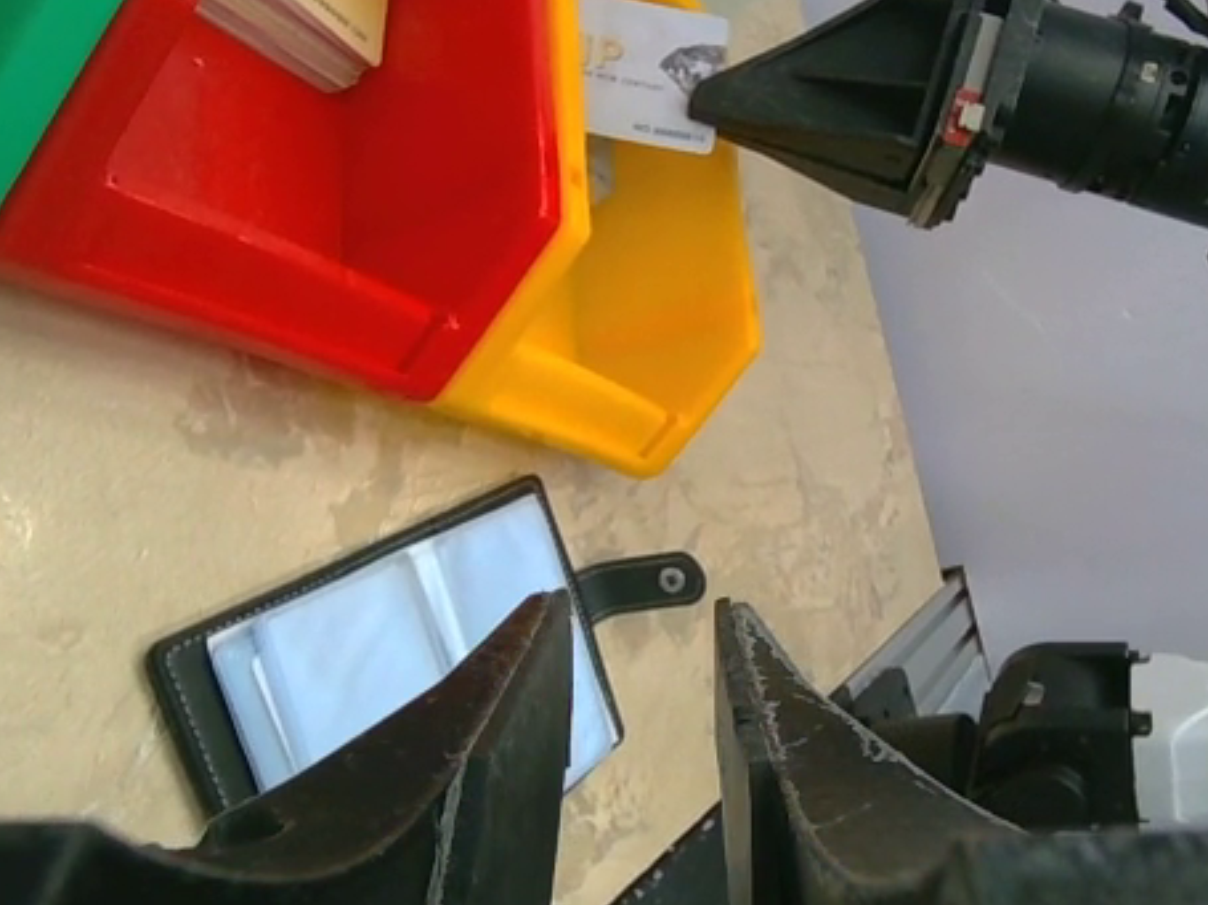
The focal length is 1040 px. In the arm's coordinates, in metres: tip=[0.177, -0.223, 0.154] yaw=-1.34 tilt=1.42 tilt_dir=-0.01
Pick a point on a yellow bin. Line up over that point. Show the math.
Yellow bin: at (630, 330)
Where the gripper would land: (75, 721)
Offset right in the picture ≈ 0.157 m
Offset up in the picture ≈ 0.172 m
Picture right, in the arm's axes = (cos(yaw), sin(yaw)) = (cos(-1.34), sin(-1.34)) = (0.229, -0.973)
Picture up, in the arm's axes = (-sin(yaw), cos(yaw)) = (0.973, 0.229)
Move = offset right · picture right + offset up · picture up = 0.157 · (0.229, -0.973) + 0.172 · (0.973, 0.229) = (0.203, -0.113) m
Target = tip + move = (0.177, -0.223) + (0.203, -0.113) = (0.380, -0.336) m
Distance to move = √(0.203² + (-0.113)²) = 0.232 m
Already lined up (within 0.02 m)? 0.232 ≥ 0.02, so no
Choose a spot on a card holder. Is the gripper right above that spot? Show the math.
Card holder: at (269, 683)
Where the gripper would land: (75, 721)
Offset right in the picture ≈ 0.041 m
Offset up in the picture ≈ 0.016 m
Picture right, in the arm's axes = (cos(yaw), sin(yaw)) = (cos(-1.34), sin(-1.34)) = (0.229, -0.973)
Picture up, in the arm's axes = (-sin(yaw), cos(yaw)) = (0.973, 0.229)
Move = offset right · picture right + offset up · picture up = 0.041 · (0.229, -0.973) + 0.016 · (0.973, 0.229) = (0.025, -0.036) m
Target = tip + move = (0.177, -0.223) + (0.025, -0.036) = (0.202, -0.259) m
Distance to move = √(0.025² + (-0.036)²) = 0.044 m
Lined up (within 0.02 m)? 0.044 ≥ 0.02, so no
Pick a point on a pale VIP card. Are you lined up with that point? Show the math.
Pale VIP card: at (654, 54)
Where the gripper would land: (75, 721)
Offset right in the picture ≈ 0.099 m
Offset up in the picture ≈ 0.237 m
Picture right, in the arm's axes = (cos(yaw), sin(yaw)) = (cos(-1.34), sin(-1.34)) = (0.229, -0.973)
Picture up, in the arm's axes = (-sin(yaw), cos(yaw)) = (0.973, 0.229)
Move = offset right · picture right + offset up · picture up = 0.099 · (0.229, -0.973) + 0.237 · (0.973, 0.229) = (0.253, -0.042) m
Target = tip + move = (0.177, -0.223) + (0.253, -0.042) = (0.430, -0.265) m
Distance to move = √(0.253² + (-0.042)²) = 0.256 m
Lined up (within 0.02 m)? 0.256 ≥ 0.02, so no
